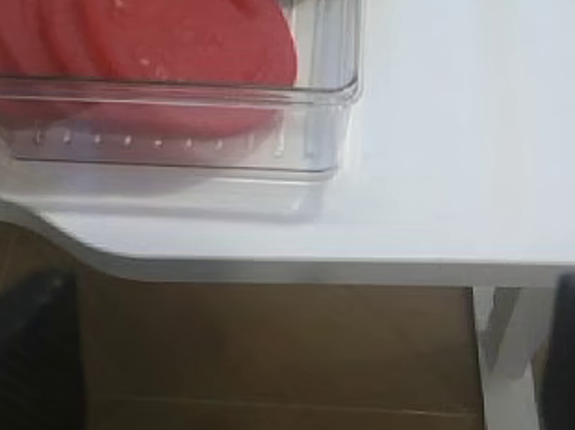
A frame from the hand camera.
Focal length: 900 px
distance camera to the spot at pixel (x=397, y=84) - 0.342 m
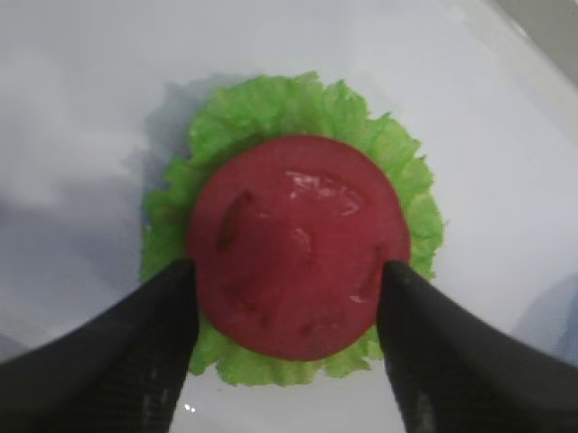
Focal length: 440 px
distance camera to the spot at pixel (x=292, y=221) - 0.143 m
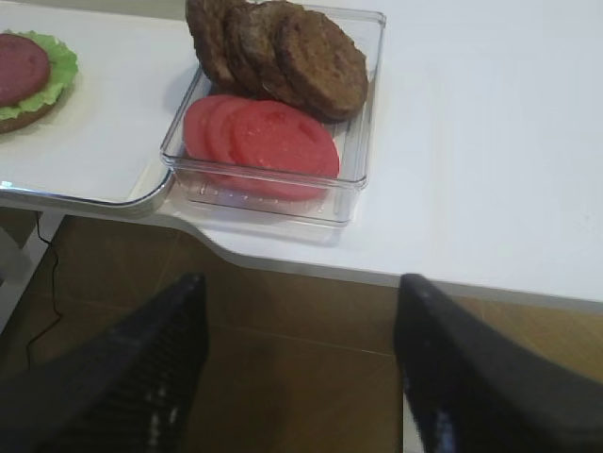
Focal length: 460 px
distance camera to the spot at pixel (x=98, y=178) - 0.337 m
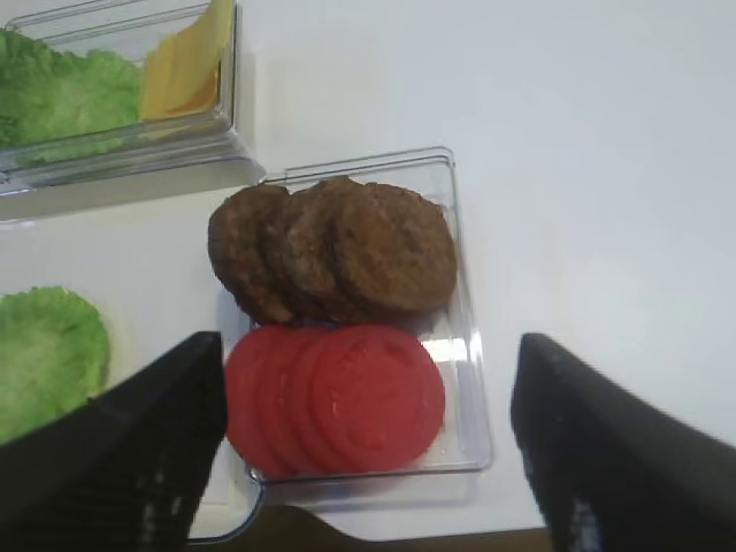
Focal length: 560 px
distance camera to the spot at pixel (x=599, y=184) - 0.382 m
